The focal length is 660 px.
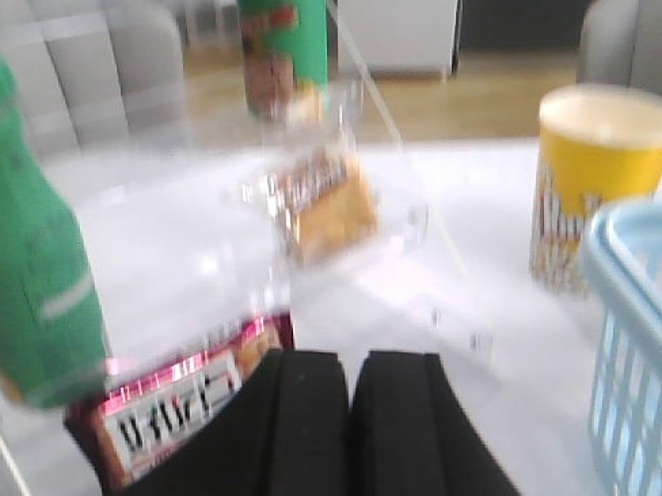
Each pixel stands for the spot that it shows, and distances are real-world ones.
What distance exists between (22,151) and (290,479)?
302mm

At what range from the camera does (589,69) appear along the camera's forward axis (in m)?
1.573

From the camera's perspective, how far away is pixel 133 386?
0.375 metres

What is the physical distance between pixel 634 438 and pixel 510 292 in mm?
262

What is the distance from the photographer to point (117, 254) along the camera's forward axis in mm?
727

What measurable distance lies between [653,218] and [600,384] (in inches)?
4.54

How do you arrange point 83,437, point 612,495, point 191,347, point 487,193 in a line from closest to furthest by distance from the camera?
point 83,437
point 191,347
point 612,495
point 487,193

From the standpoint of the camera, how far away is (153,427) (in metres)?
0.376

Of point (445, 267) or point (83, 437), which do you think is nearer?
point (83, 437)

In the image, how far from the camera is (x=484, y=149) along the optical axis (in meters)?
0.921

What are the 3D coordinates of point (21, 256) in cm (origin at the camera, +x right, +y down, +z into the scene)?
(-15.3, 0.4, 33.7)

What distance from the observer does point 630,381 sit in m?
0.390

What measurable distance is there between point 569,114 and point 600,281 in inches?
11.48

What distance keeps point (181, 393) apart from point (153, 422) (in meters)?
0.021

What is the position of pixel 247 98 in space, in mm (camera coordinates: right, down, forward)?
(-64, -116, 516)

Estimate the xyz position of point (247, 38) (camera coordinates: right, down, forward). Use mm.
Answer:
(-61, -153, 489)

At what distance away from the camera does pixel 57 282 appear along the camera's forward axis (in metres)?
0.355

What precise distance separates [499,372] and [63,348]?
13.62 inches

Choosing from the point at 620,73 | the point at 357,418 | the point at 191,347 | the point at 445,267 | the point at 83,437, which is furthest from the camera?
the point at 620,73

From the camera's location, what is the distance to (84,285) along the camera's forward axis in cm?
37.5

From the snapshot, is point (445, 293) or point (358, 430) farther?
point (445, 293)

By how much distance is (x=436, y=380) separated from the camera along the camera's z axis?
10.4cm

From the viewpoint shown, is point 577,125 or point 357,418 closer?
point 357,418
